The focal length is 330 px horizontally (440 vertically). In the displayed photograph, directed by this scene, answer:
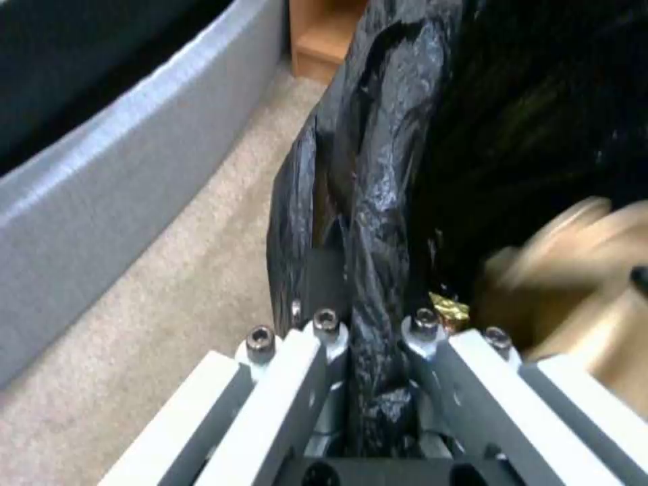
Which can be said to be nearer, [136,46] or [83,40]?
[83,40]

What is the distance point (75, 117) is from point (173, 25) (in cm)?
18.4

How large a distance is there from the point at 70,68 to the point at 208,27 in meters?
0.238

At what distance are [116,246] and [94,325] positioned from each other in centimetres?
9.3

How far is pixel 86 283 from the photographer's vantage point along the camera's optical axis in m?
0.486

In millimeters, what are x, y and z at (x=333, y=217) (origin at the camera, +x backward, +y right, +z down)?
(-125, 4, -7)

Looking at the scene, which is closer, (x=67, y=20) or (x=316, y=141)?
(x=316, y=141)

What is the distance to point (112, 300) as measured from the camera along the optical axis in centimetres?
51.8

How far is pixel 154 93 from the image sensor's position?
19.41 inches

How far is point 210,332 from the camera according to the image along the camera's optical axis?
19.50 inches

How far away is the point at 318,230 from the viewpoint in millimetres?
128

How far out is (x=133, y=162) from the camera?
1.583ft

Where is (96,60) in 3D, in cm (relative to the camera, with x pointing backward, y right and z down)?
(-43.3, -30.0, -18.2)

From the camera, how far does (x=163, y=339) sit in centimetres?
48.8

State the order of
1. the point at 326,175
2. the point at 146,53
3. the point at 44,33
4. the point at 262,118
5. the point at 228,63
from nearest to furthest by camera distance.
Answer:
1. the point at 326,175
2. the point at 44,33
3. the point at 146,53
4. the point at 228,63
5. the point at 262,118

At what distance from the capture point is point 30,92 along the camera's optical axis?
1.252 ft

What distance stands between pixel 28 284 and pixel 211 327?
0.757 ft

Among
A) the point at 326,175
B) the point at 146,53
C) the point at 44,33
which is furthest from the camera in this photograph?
the point at 146,53

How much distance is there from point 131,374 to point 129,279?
0.423 feet

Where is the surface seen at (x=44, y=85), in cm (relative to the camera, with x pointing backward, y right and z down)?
(-39.2, -33.4, -14.2)

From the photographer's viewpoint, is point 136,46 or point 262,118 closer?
point 136,46

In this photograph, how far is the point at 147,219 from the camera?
21.18 inches

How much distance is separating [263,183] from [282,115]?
0.571 ft
